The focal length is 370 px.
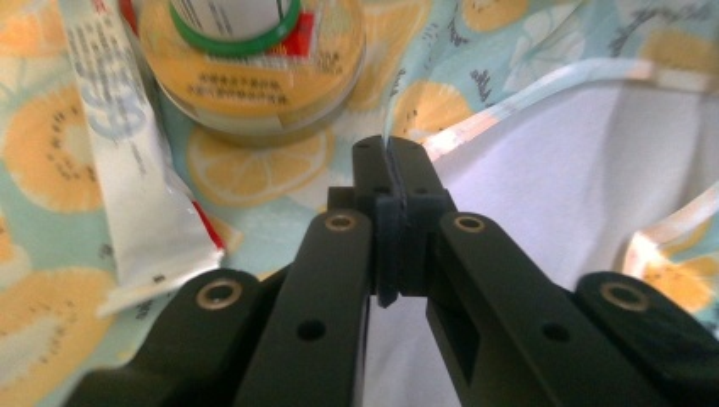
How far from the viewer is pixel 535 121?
138 millimetres

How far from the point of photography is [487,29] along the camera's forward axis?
0.147 metres

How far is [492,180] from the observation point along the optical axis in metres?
0.131

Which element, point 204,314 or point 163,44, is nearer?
point 204,314

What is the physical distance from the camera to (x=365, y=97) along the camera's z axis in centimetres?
13.2

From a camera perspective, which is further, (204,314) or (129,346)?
(129,346)

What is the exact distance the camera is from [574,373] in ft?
0.132

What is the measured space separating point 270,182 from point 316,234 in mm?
56

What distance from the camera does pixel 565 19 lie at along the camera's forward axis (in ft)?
0.488

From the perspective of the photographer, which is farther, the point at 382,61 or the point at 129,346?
the point at 382,61

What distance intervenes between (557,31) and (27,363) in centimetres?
21.2

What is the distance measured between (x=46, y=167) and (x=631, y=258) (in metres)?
0.199

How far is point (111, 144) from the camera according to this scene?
0.357ft

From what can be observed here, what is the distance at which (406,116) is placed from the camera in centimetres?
13.3

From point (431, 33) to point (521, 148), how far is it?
0.056 m

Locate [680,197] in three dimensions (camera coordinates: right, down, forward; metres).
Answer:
(0.118, -0.002, 0.134)

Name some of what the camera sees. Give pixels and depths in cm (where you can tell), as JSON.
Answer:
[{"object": "green ring", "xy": [239, 48]}, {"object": "white sachet", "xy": [136, 161], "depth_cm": 10.8}]

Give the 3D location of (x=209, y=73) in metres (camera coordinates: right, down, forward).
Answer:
(-0.045, -0.039, 0.111)
